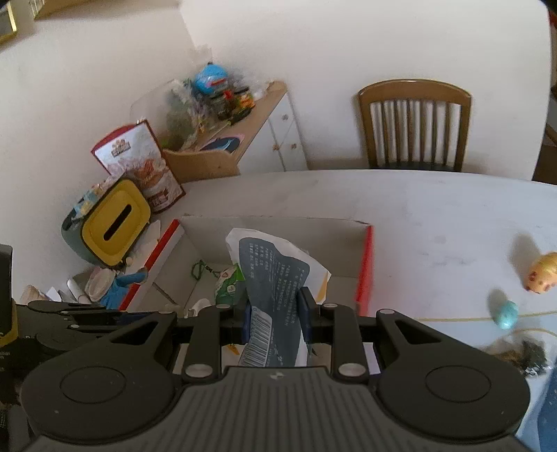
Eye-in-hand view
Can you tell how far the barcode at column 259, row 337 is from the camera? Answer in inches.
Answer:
Approximately 4.6 inches.
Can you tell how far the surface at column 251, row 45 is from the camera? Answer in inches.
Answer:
Approximately 34.6 inches.
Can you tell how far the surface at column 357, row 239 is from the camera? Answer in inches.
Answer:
Approximately 11.2 inches.
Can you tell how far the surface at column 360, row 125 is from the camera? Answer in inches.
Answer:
Approximately 41.2 inches.
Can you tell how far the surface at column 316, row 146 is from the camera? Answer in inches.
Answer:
Approximately 46.9 inches.
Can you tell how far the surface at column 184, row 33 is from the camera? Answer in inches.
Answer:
Approximately 32.9 inches.
